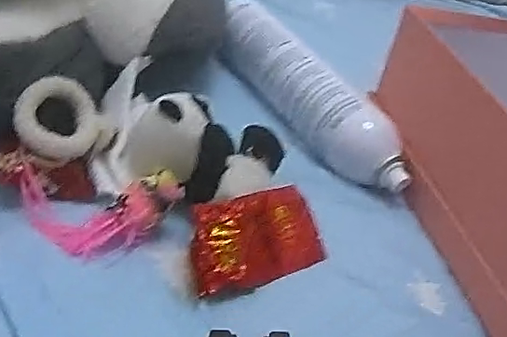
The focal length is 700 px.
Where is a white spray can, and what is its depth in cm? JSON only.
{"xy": [329, 115], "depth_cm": 52.1}
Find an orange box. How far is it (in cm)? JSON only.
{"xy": [500, 212], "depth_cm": 42.6}
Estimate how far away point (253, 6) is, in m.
0.601
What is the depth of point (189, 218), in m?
0.454
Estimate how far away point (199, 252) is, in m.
0.395
